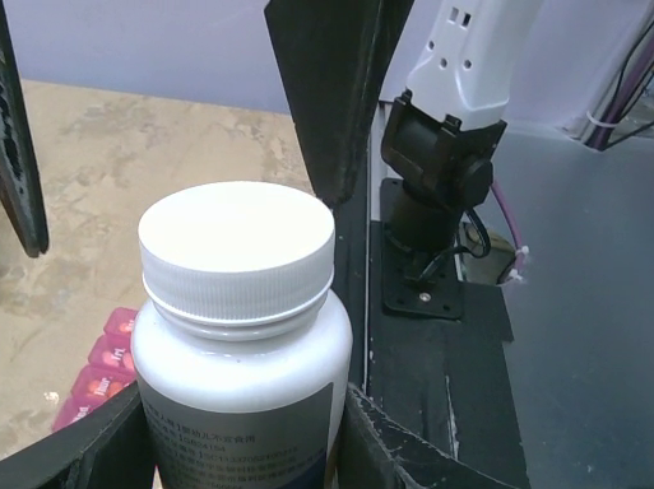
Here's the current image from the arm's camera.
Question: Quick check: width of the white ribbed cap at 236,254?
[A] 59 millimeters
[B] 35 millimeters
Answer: B

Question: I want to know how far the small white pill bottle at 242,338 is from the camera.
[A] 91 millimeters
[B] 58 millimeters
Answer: A

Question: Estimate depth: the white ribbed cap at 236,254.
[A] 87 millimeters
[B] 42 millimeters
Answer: A

